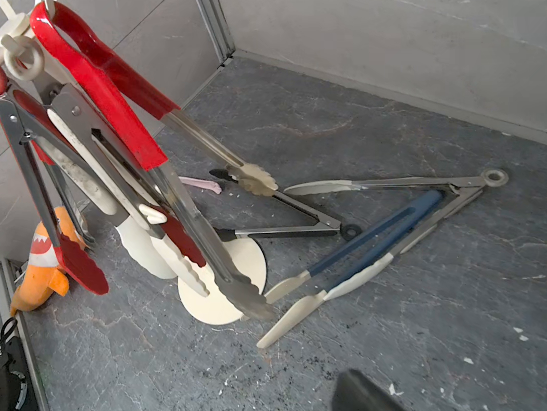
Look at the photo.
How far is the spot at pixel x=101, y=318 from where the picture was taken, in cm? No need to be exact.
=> ~52 cm
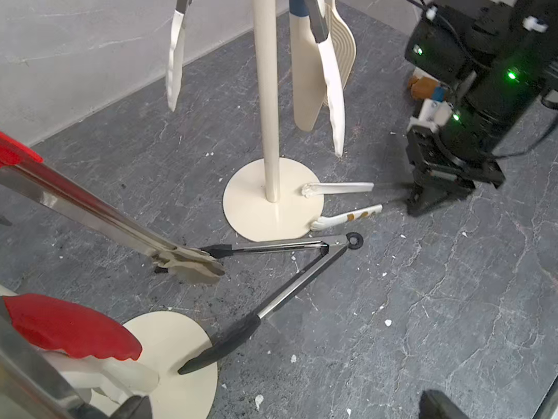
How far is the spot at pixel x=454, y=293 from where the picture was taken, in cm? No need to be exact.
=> ~40 cm
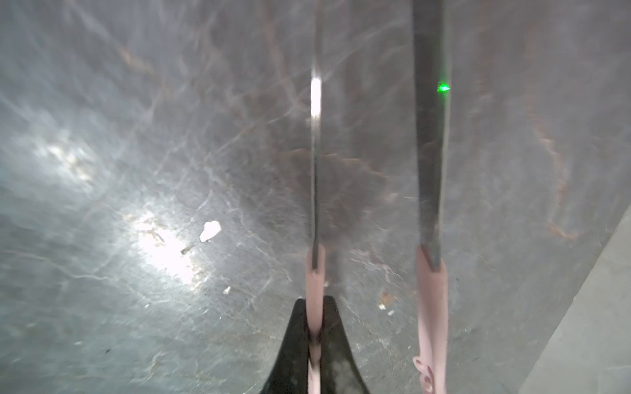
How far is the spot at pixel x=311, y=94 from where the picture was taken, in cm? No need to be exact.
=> ~8 cm
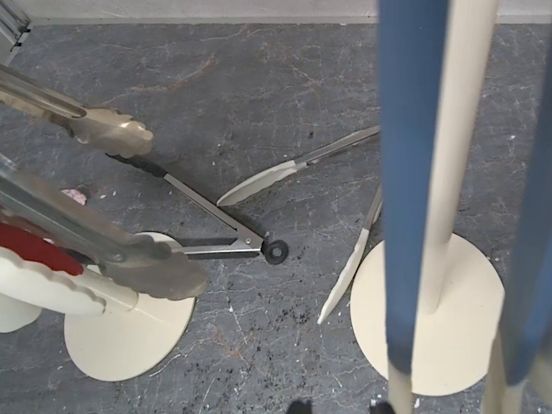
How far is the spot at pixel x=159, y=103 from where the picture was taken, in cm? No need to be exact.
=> ~58 cm
